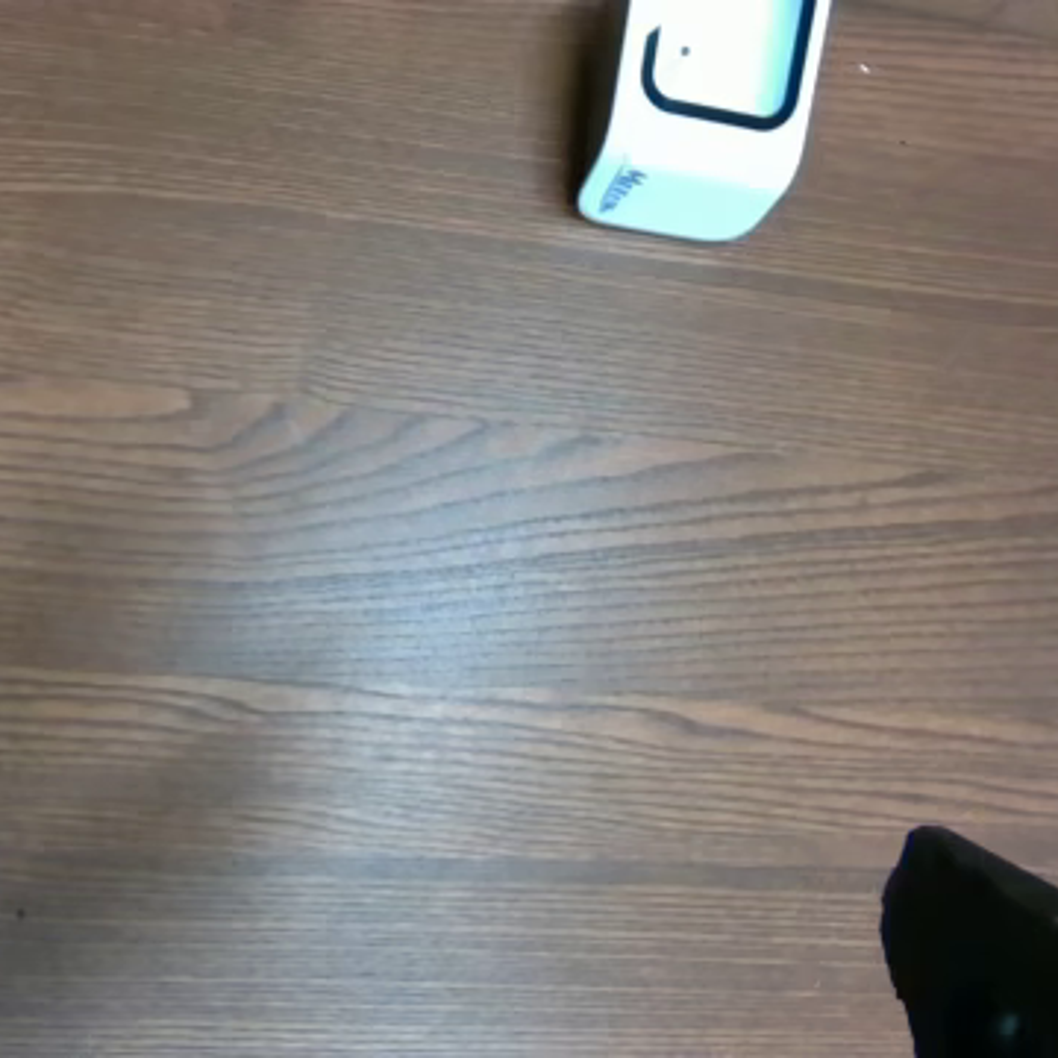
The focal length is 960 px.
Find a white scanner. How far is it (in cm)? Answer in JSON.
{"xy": [703, 89], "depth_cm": 40.7}
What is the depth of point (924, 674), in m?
0.464
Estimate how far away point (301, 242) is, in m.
0.437
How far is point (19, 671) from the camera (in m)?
0.390
